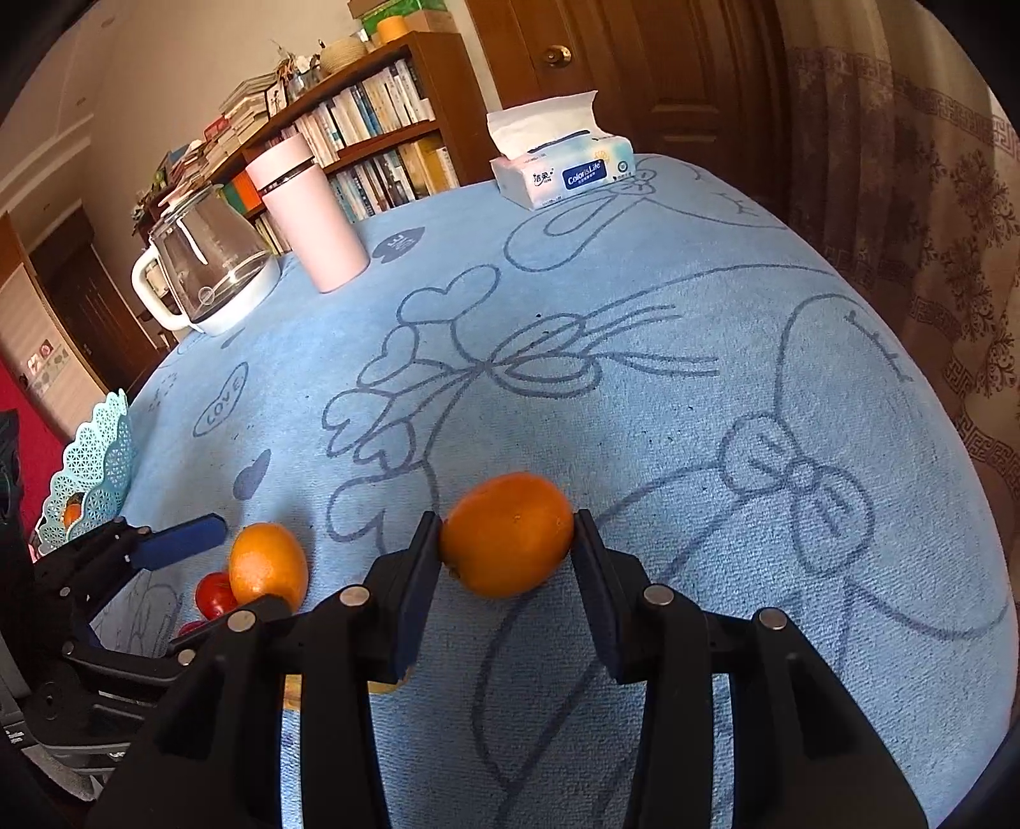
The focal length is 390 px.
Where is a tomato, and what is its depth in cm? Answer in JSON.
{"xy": [214, 597], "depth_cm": 13.1}
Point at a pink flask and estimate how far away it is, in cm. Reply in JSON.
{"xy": [292, 185], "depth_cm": 26.5}
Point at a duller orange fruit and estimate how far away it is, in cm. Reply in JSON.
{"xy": [508, 534], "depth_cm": 10.2}
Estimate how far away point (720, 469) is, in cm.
13.1
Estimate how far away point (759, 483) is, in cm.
12.2
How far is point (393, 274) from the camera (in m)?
0.317
